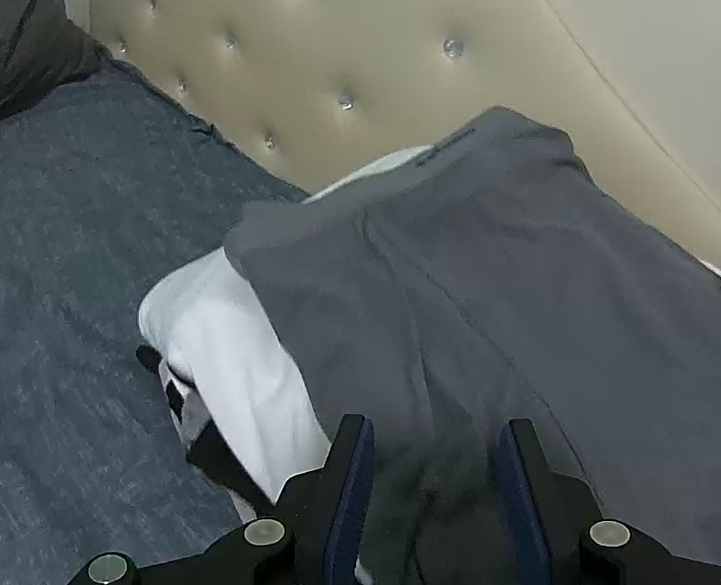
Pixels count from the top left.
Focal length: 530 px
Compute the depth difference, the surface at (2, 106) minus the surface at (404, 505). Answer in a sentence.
The front-to-back separation from the surface at (404, 505) back to the surface at (2, 106) is 49cm.
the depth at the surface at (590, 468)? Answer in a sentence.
The surface at (590, 468) appears at a camera distance of 13cm.
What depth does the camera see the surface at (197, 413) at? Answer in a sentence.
The depth of the surface at (197, 413) is 30cm.
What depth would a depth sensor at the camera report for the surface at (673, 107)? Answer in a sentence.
The camera sees the surface at (673, 107) at a depth of 34cm.
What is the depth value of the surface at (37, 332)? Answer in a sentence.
The surface at (37, 332) is at a depth of 44cm.
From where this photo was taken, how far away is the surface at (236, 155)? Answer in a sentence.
Looking through the camera, the surface at (236, 155) is about 65cm away.
